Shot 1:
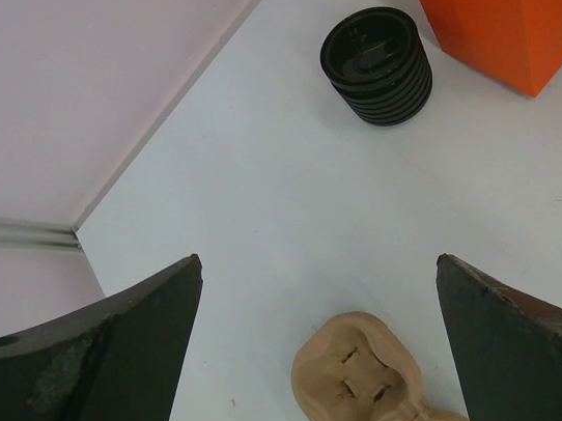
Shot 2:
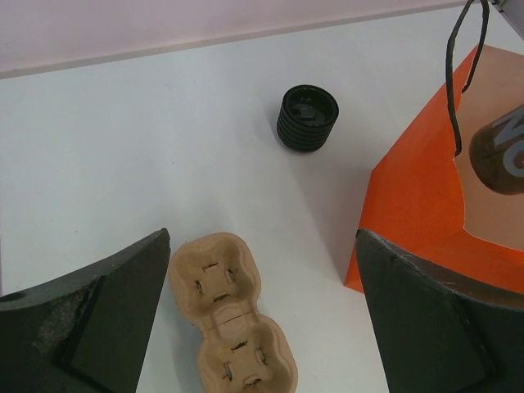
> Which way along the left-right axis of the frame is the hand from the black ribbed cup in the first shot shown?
Left
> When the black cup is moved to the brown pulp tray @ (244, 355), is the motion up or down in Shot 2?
Down
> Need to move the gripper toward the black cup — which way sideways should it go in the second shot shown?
Right
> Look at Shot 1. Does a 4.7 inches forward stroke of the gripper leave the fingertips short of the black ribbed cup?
Yes
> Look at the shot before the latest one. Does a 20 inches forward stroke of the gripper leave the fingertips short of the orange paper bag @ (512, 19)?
No
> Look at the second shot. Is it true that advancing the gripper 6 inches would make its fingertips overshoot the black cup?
No
